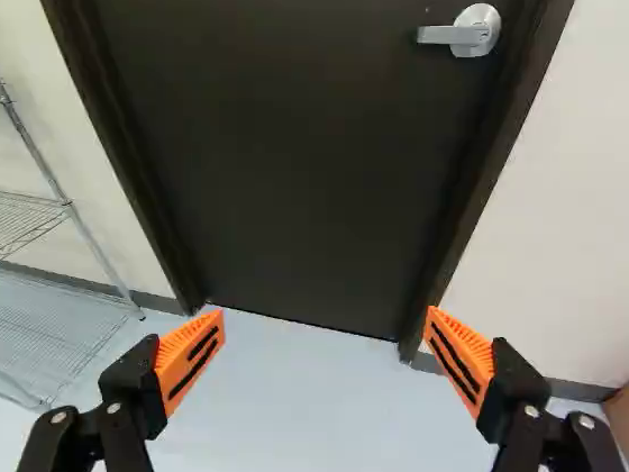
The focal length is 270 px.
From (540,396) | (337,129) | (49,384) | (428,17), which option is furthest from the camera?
(49,384)

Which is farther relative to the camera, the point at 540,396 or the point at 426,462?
the point at 426,462

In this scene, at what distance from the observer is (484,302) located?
773 millimetres

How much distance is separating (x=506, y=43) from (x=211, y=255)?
104.0 centimetres

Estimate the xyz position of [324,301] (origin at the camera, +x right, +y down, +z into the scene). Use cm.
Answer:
(3.8, 26.5, 105.7)

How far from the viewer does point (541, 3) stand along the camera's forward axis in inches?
16.22

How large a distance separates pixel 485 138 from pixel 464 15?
21.8 centimetres

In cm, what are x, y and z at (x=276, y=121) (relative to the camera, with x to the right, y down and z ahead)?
(-9.4, -28.3, 69.0)

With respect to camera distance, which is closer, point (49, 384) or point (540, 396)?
point (540, 396)

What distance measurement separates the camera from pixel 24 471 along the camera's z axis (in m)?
0.078

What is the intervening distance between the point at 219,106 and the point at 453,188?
0.623m

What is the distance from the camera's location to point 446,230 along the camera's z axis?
0.702 m

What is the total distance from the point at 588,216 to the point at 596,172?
10.2 centimetres

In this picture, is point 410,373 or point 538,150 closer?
point 538,150

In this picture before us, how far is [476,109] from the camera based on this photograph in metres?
0.565

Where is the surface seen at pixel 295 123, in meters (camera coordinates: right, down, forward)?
(-0.045, -0.276, 0.680)

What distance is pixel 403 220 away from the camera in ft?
2.480

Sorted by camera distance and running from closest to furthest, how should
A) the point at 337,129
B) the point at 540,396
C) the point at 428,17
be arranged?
the point at 540,396
the point at 428,17
the point at 337,129

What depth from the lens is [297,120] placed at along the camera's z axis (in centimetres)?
67.6

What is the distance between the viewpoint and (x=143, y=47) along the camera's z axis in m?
0.677

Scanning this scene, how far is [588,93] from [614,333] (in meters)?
0.689

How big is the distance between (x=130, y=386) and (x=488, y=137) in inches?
25.92

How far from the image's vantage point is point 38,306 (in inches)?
47.63
